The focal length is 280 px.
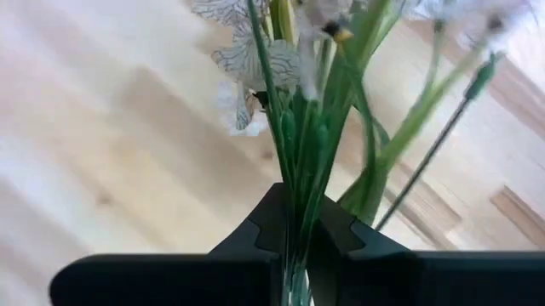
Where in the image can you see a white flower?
(247, 59)

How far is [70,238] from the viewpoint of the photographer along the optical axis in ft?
0.72

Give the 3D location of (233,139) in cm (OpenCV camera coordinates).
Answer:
(-2.4, -0.7, 18.3)

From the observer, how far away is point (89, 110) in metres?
0.19

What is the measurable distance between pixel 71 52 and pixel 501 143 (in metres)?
0.28

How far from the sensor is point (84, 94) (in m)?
0.19

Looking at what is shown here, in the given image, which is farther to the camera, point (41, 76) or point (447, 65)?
point (41, 76)

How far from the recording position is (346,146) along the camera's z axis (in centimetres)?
17.6

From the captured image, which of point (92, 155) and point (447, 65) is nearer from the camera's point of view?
point (447, 65)

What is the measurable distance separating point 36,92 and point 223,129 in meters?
0.13

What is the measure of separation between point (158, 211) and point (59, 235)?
9.1cm

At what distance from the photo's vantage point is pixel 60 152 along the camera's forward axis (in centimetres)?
19.9

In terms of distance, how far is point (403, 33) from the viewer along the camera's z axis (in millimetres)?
156

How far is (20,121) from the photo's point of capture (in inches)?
7.73

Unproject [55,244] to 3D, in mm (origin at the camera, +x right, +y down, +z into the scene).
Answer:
(-173, 75, 221)

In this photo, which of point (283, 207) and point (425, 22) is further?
point (425, 22)

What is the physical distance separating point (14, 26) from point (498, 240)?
0.34 meters

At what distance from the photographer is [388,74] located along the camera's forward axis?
162 mm
